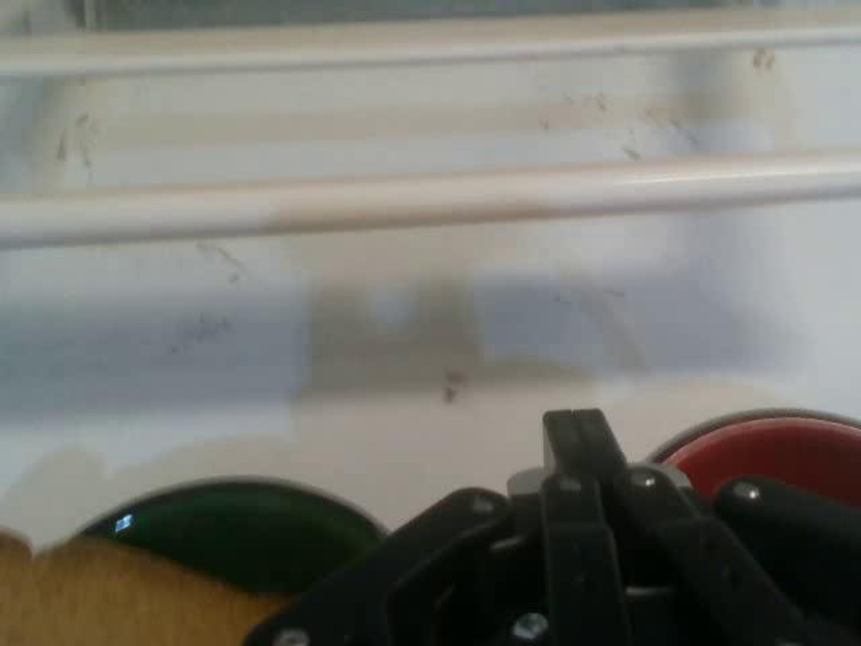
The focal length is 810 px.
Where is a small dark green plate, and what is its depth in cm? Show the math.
Position in the image: (258, 534)
Edges: (218, 577), (251, 479)
Size in pixels = √((251 − 218)² + (577 − 479)²) = 103 px
True size ≈ 3.2 cm
Depth = focal length × true size / size in pixels = 810 × 3.2 / 103 = 25.2 cm
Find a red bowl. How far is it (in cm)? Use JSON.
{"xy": [805, 450], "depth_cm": 28.0}
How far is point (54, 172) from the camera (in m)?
0.416
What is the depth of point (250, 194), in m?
0.252
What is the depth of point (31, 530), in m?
0.321
